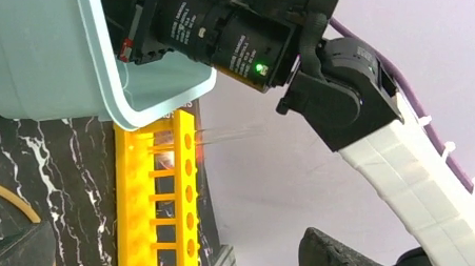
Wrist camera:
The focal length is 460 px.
Which half of a non-mirrored copy of this photo contains the yellow rack located at column 139, row 174, left or right?
left

Which direction, right or left, would you tug the yellow rack located at column 139, row 174 to get it nearer the middle of the image?
right

